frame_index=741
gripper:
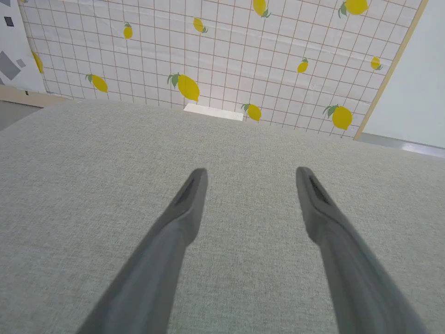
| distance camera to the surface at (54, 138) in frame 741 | 11 inches. |
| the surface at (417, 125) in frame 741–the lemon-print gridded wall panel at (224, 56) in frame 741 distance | 37 inches. |
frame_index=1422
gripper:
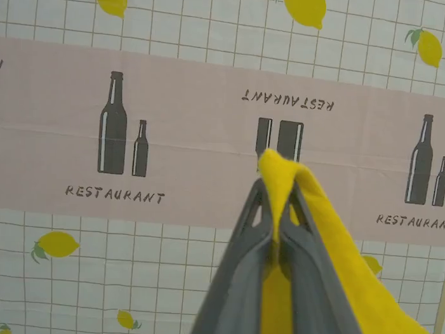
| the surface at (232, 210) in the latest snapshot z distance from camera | 23 inches. |
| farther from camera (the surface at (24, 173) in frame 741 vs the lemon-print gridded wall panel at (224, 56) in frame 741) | The lemon-print gridded wall panel at (224, 56) in frame 741. |
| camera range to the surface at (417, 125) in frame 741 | 37 inches. |
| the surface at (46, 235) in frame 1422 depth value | 24 inches. |
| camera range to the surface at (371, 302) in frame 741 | 2 inches. |
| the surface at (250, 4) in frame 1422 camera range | 21 inches. |
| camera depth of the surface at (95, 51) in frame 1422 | 22 inches. |
